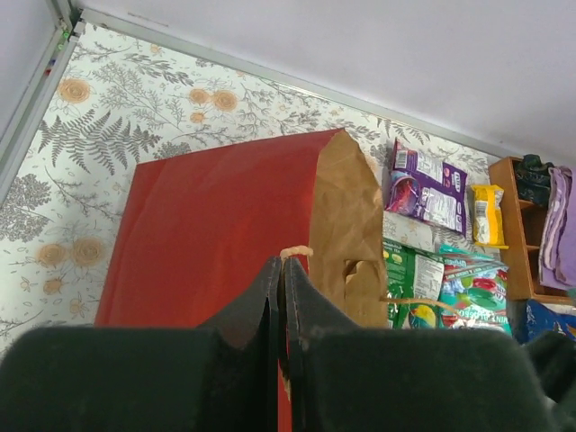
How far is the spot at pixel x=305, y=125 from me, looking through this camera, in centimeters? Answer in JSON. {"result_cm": 59.3}
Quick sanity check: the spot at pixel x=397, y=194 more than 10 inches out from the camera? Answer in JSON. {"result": true}
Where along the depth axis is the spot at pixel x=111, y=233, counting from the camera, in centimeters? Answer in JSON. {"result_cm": 45.9}
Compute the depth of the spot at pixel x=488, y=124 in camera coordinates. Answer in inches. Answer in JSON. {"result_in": 26.3}
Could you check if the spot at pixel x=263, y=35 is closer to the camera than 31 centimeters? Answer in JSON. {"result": false}
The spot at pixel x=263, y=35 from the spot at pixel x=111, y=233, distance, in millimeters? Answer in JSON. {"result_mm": 375}
